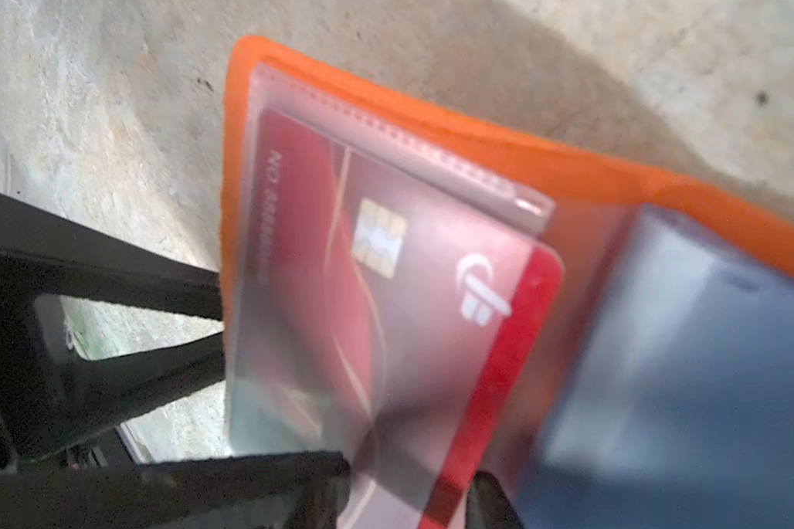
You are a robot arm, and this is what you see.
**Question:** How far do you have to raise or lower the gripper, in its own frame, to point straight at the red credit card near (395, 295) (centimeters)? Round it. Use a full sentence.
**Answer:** The up/down offset of the red credit card near (395, 295) from the tool axis, in gripper coordinates, is 4 cm up.

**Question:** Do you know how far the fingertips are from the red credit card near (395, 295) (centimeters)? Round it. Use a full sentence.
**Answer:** The separation between the fingertips and the red credit card near (395, 295) measures 4 cm.

